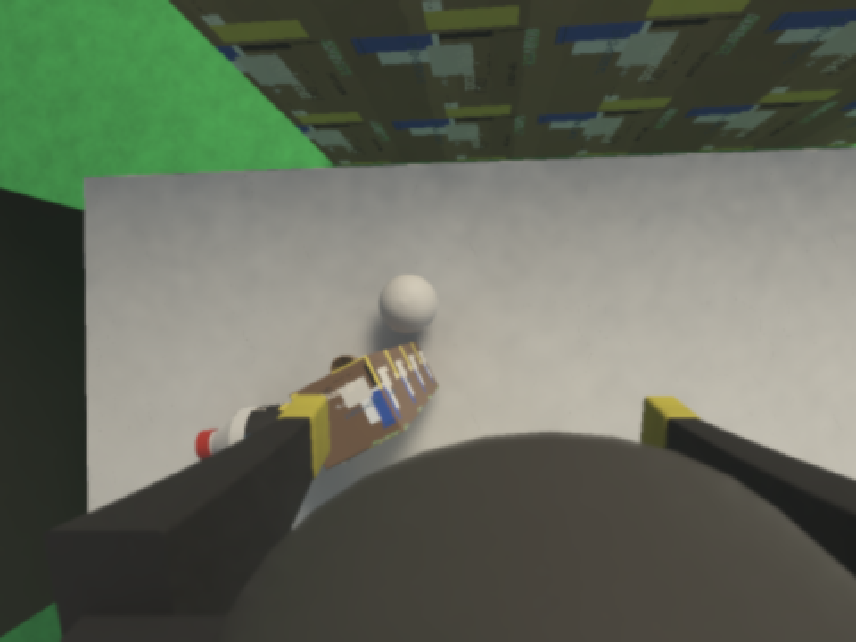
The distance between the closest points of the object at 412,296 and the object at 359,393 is 0.4 inches.
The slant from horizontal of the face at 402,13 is 90 degrees.
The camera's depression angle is 83 degrees.
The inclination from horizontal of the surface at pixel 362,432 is 0 degrees.
